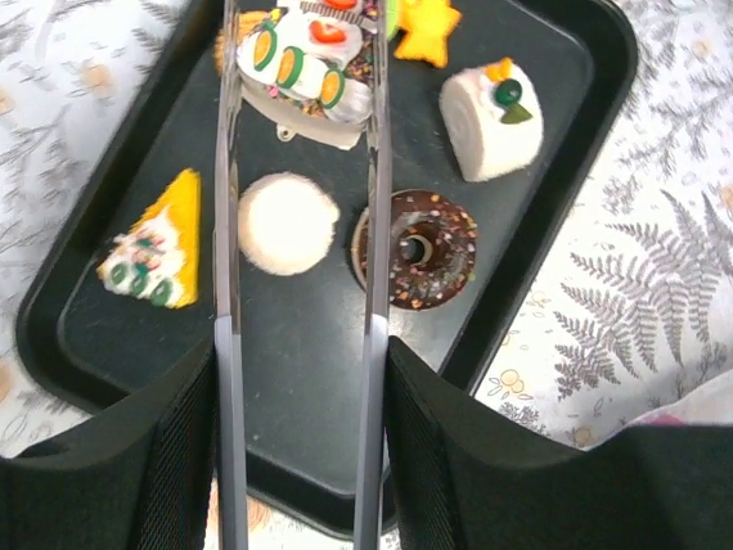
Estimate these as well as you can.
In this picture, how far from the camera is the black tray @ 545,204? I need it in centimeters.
32
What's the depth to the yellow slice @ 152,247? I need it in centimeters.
28
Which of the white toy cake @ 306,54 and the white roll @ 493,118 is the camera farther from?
white roll
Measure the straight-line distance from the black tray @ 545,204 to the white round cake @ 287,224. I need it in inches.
6
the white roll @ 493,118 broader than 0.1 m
no
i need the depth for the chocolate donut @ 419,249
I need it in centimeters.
32
